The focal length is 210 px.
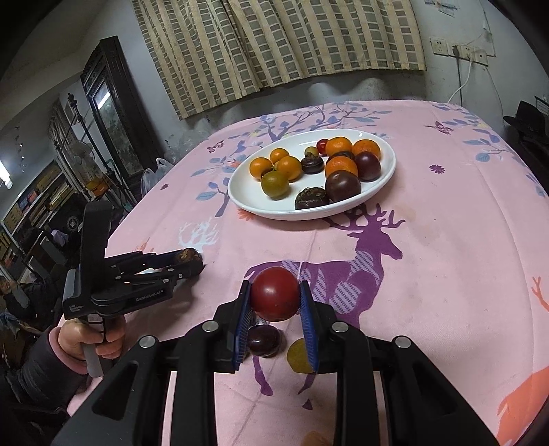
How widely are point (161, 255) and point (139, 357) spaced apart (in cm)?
22.9

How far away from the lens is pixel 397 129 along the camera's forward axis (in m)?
0.352

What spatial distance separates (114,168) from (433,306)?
2359mm

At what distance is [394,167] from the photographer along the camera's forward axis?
0.720 ft

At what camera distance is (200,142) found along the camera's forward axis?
3.889 ft

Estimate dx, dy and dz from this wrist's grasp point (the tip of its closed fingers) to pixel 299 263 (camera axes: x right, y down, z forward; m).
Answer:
(0.022, -0.007, 0.082)

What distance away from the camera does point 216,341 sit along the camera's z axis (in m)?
0.070

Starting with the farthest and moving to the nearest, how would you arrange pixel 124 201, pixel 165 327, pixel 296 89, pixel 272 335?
pixel 124 201
pixel 296 89
pixel 165 327
pixel 272 335

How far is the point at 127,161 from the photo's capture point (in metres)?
1.403

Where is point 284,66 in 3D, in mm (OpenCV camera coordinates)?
(40, -738, 718)

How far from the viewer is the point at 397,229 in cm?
19.8

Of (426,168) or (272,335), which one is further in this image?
(426,168)

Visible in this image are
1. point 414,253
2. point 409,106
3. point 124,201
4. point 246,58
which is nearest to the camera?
point 414,253

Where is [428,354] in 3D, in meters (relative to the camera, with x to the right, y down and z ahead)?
(0.114, 0.090, 0.107)

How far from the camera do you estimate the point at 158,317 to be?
21.7 centimetres

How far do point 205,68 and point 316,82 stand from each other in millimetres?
637

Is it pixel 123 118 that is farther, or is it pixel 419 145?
pixel 123 118

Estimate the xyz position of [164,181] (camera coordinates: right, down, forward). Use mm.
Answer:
(-318, -149, 533)

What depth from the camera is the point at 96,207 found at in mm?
131

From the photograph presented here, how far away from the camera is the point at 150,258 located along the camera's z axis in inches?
9.51

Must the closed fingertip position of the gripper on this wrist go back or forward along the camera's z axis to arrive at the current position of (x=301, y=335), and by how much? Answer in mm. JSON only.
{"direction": "forward", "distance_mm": 31}

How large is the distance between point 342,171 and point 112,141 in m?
1.979

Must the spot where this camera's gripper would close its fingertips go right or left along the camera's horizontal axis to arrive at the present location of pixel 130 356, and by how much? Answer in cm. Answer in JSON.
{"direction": "left", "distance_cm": 5.1}

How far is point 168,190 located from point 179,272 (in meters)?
0.338

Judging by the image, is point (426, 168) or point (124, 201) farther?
point (124, 201)

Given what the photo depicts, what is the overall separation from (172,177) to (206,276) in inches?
16.38

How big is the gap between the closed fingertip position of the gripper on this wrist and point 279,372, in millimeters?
75
